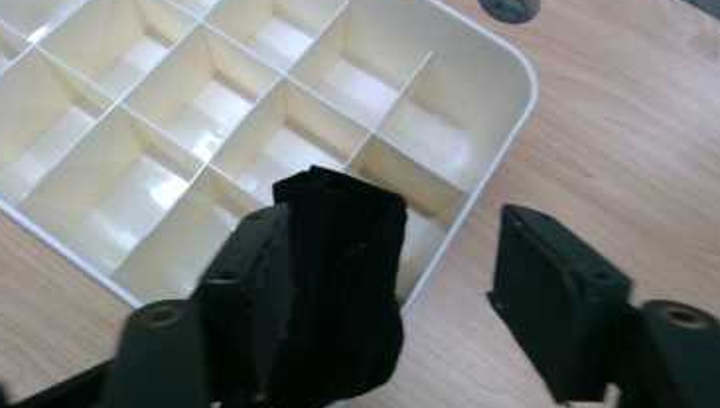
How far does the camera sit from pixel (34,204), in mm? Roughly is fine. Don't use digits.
two hundred six millimetres

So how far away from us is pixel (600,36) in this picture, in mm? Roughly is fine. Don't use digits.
three hundred eighteen millimetres

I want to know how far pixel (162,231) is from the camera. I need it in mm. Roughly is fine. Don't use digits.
two hundred twelve millimetres

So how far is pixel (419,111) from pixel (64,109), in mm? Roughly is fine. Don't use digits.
two hundred twenty-four millimetres

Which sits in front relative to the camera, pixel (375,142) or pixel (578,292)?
pixel (578,292)

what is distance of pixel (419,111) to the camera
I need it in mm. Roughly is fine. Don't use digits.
two hundred eighty-five millimetres

